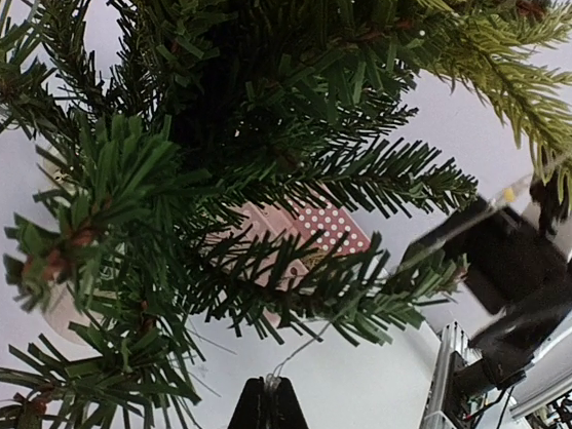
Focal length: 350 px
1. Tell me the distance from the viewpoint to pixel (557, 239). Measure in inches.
Approximately 7.4 in
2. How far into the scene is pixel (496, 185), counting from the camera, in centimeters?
Approximately 62.4 cm
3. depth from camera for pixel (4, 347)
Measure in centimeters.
Approximately 17.0 cm
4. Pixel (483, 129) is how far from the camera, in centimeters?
Approximately 61.6 cm
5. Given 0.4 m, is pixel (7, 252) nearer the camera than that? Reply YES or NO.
YES
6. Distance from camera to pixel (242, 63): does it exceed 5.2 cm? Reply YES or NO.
YES
